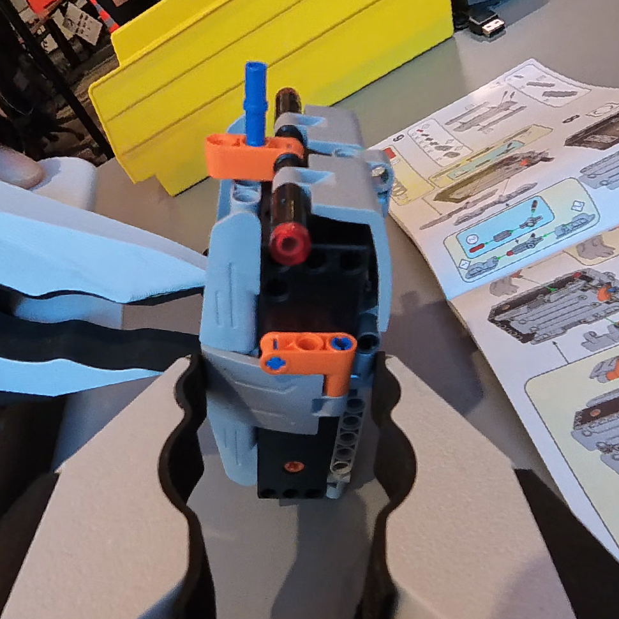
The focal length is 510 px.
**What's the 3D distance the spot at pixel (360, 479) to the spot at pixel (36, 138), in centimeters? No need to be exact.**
approx. 453 cm

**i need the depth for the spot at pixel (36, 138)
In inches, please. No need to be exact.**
approx. 159 in

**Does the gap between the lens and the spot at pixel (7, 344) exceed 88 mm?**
yes

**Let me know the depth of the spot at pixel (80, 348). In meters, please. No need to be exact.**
approx. 0.16 m

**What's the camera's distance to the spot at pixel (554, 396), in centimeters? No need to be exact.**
approx. 17 cm

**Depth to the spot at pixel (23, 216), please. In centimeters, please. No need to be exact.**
approx. 13 cm

